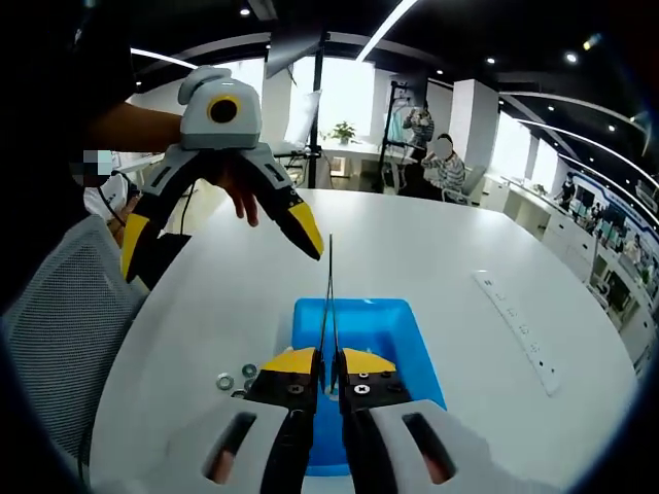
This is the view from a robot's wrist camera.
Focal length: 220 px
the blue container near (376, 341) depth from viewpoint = 23 centimeters.
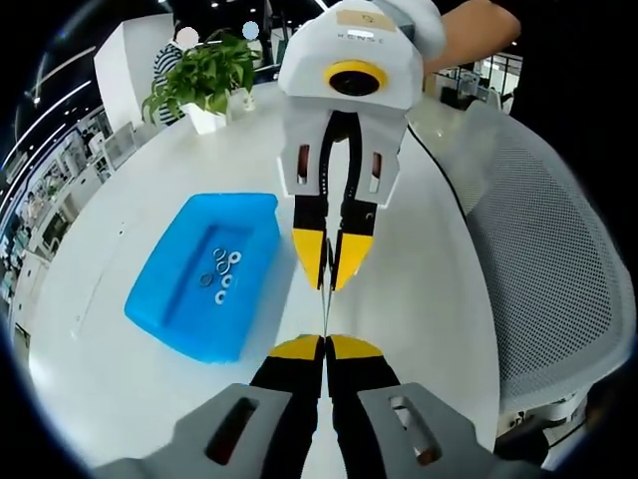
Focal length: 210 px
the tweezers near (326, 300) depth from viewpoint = 19 centimeters.
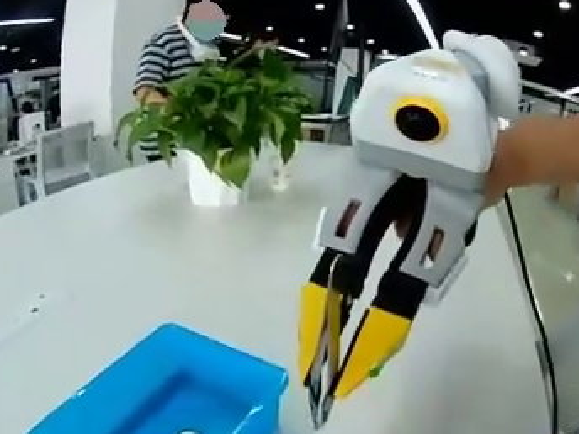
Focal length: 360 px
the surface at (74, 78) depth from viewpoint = 284 centimeters.
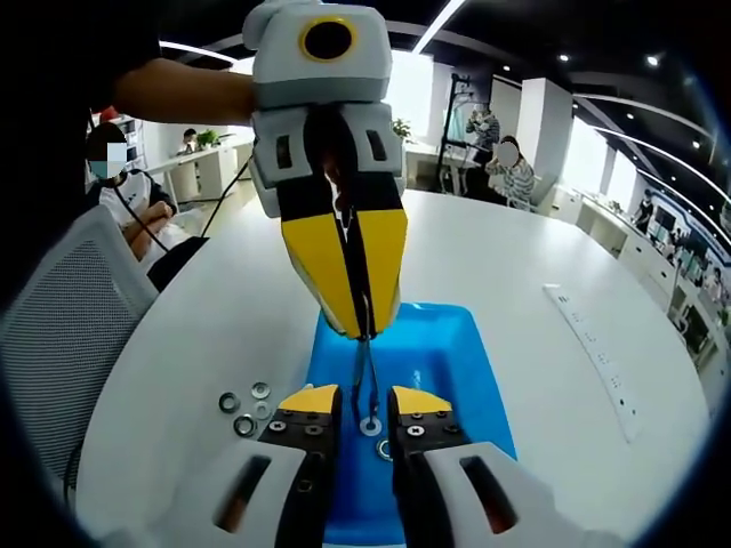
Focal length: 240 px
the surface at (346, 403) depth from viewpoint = 17 centimeters.
